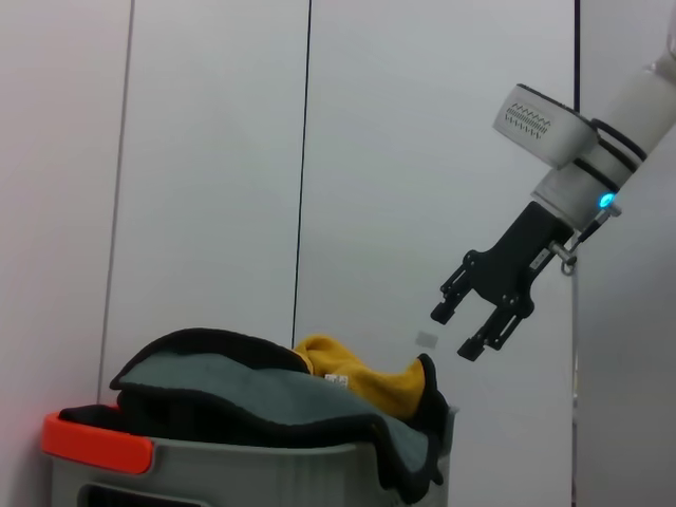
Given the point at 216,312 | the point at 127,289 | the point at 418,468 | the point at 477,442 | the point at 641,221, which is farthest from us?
the point at 641,221

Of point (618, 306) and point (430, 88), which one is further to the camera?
point (618, 306)

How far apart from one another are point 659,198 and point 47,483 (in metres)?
1.282

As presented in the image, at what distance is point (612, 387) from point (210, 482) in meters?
1.170

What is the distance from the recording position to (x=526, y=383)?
88.1 centimetres

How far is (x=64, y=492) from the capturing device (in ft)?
1.510

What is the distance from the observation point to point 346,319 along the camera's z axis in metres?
0.932

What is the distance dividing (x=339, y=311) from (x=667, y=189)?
837 millimetres

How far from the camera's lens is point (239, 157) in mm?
763

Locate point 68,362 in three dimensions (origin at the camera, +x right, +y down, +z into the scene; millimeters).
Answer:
(-212, 86, 522)

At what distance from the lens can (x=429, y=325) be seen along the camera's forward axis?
0.906 metres

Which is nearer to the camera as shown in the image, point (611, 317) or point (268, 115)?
point (268, 115)

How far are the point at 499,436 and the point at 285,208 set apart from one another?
42.8 centimetres

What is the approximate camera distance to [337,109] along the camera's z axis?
0.923 meters

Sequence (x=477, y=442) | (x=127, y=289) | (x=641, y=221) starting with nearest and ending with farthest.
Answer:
(x=127, y=289)
(x=477, y=442)
(x=641, y=221)

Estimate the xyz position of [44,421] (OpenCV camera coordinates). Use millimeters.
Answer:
(-209, 121, 475)

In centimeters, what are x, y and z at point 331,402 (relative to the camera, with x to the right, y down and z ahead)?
(0.0, 10.2, 45.0)

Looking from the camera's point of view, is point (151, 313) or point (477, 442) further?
point (477, 442)

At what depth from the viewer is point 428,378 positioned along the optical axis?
0.583 metres

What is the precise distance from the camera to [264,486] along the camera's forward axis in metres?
0.392

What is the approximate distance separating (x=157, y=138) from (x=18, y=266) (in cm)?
19.9

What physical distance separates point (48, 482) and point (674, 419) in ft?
4.077

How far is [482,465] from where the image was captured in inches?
34.81
